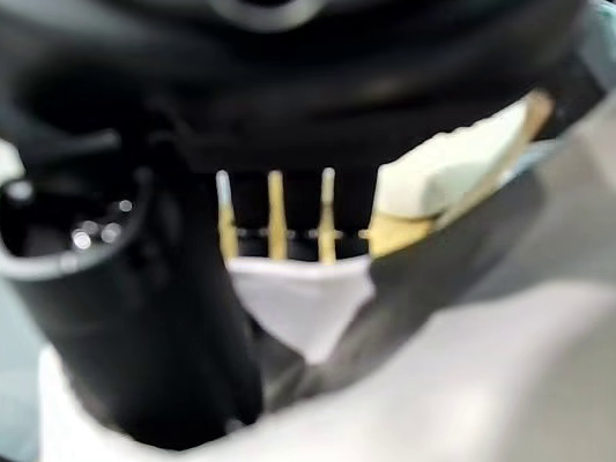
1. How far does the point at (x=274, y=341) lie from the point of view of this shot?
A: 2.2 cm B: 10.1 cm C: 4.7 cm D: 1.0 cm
B
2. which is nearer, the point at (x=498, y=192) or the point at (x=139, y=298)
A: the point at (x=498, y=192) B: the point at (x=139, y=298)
B
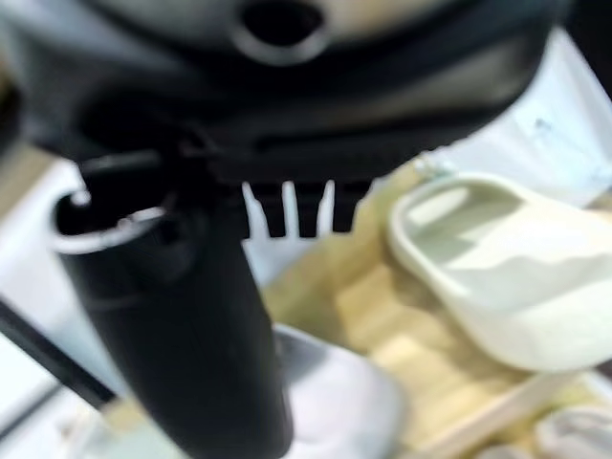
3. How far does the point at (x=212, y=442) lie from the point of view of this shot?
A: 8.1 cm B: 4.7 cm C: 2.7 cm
A
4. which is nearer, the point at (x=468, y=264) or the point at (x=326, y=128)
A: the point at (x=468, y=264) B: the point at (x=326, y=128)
B
